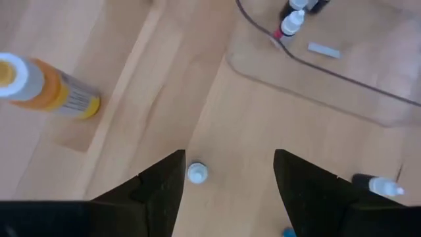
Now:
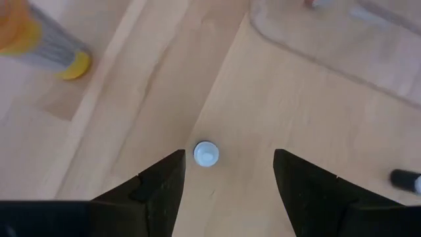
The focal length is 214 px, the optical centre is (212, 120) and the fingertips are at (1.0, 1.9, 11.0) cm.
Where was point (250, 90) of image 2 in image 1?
[232, 116]
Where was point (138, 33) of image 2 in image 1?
[138, 76]
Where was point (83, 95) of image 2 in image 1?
[95, 130]
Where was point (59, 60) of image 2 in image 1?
[79, 107]
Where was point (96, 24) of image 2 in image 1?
[104, 71]
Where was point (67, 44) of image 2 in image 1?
[84, 94]
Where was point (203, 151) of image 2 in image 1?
[195, 171]
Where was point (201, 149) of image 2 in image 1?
[193, 169]
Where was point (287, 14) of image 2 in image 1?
[256, 54]
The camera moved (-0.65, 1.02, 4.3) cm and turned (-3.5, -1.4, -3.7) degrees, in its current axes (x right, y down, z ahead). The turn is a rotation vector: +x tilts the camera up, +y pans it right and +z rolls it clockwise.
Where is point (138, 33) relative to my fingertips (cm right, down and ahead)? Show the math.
Same point in image 1: (138, 76)
Lens distortion: small
Corrected for the turn = (138, 76) rotated by (3.5, 1.4, 3.7) degrees = (146, 58)
Disparity in y = 58 - 33 = 25 px
Pixels from centre = 58 - 120 = -62 px
Depth = (focal length * move down - pixels from centre * move ahead) / disparity = (214 * 1.02 - (-62) * 4.3) / 25 = (218.28 - (-266.6)) / 25 = 484.88 / 25 = 19.4 cm
Right of the camera = (x - centre x) * depth / focal length = (138 - 212) * 19.4 / 214 = -6.7 cm
Down from the camera = (y - centre y) * depth / focal length = (33 - 120) * 19.4 / 214 = -7.9 cm
Offset = (right, down, depth) - fingertips = (-6.7, -7.9, 19.4) - (1.0, 1.9, 11.0) = (-7.7, -9.8, 8.4) cm
Between the fingers? no
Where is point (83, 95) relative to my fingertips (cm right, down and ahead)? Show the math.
Same point in image 1: (95, 130)
Lens distortion: small
Corrected for the turn = (95, 130) rotated by (3.5, 1.4, 3.7) degrees = (102, 110)
Disparity in x = 102 - 83 = 19 px
Pixels from centre = 102 - 212 = -110 px
Depth = (focal length * move right - pixels from centre * move ahead) / disparity = (214 * (-0.65) - (-110) * 4.3) / 19 = (-139.1 - (-473)) / 19 = 333.9 / 19 = 17.6 cm
Right of the camera: about -10.8 cm
Down from the camera: about -2.2 cm
Offset = (right, down, depth) - fingertips = (-10.8, -2.2, 17.6) - (1.0, 1.9, 11.0) = (-11.8, -4.1, 6.6) cm
Between the fingers? no
